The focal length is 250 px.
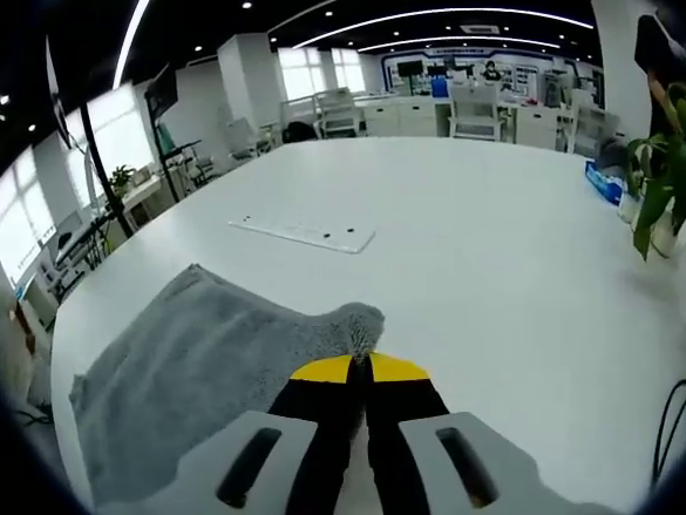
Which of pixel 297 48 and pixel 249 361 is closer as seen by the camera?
pixel 249 361

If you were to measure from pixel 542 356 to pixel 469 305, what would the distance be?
3.40 inches

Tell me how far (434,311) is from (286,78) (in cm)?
607.6

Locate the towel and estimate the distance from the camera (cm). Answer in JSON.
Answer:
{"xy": [188, 375], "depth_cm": 17.6}

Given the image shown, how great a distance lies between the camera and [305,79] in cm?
485.4

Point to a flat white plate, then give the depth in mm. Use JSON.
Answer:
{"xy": [305, 232], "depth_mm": 363}

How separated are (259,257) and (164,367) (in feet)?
0.653

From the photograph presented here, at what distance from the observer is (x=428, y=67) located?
13.989 feet

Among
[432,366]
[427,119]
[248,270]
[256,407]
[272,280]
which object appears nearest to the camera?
[256,407]

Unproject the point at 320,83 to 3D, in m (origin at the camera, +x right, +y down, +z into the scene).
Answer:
(-0.614, -4.414, 5.222)

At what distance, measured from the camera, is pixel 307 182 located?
540 mm

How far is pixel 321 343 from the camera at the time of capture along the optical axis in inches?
7.04

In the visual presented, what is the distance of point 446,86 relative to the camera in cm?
233.5

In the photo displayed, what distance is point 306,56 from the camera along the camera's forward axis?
184.06 inches

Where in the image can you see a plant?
[668, 182]

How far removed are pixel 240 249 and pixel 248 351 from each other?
0.213m

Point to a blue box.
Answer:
(606, 182)

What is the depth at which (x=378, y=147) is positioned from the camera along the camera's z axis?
687mm

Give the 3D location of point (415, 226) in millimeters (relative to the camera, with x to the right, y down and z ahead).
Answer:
(97, -40, 321)

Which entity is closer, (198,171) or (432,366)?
(432,366)

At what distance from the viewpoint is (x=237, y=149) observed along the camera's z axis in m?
3.107
